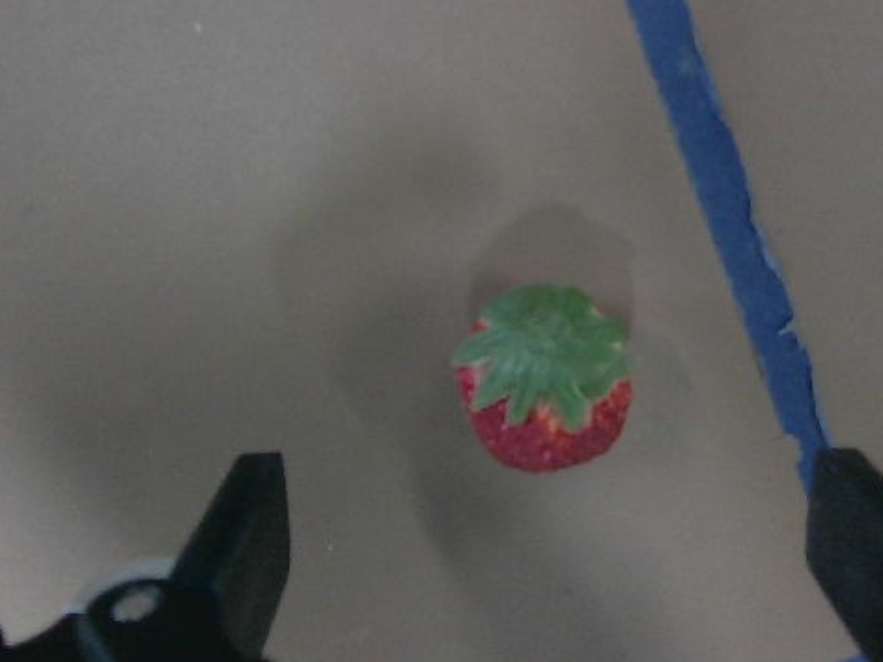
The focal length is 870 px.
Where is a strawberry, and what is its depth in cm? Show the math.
Pixel: (540, 364)
Opposite edges: (523, 288), (568, 465)
Size in the image = sqrt((568 - 523)**2 + (465 - 288)**2) = 183 px
True size ~ 3.2 cm
Depth = focal length * true size / size in the image = 870 * 3.2 / 183 = 15.2 cm
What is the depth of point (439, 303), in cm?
16.9
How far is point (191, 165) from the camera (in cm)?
15.9
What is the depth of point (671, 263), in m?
0.17
